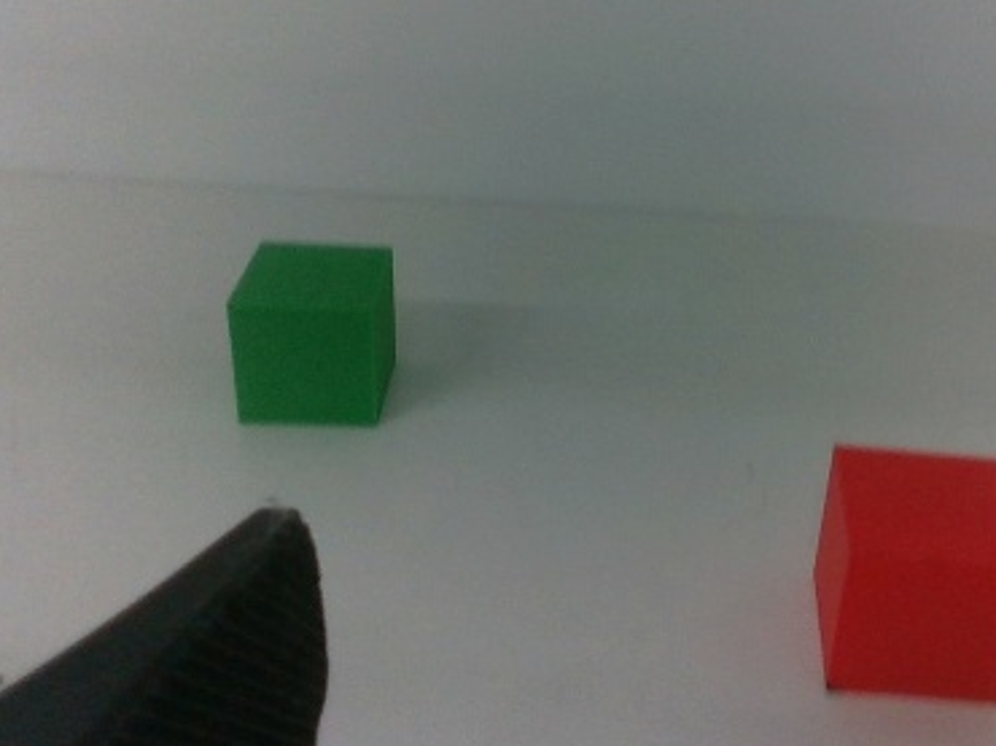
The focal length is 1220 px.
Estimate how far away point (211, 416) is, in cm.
43.8
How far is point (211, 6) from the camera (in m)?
0.587
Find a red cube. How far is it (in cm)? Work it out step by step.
Location: (924, 572)
Opposite edges: (912, 696), (934, 452)
Size in the image = sqrt((934 - 912)**2 + (696 - 452)**2) = 245 px
True size ~ 7.0 cm
Distance = focal length * true size / size in the image = 1220 * 7.0 / 245 = 34.9 cm
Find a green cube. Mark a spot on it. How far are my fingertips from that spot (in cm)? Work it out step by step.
Where the fingertips would meet: pixel (698, 602), depth ~ 11.9 cm
Green cube: pixel (313, 337), depth ~ 43.7 cm
Ahead = object depth - fingertip depth = 43.7 - 11.9 = 31.8 cm
Right of the fingertips ~ -12.0 cm
Down from the fingertips ~ -1.0 cm
Distance = sqrt(ahead**2 + right**2 + down**2) = sqrt(31.8**2 + (-12.0)**2 + (-1.0)**2) = 34.0 cm
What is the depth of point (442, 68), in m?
0.612
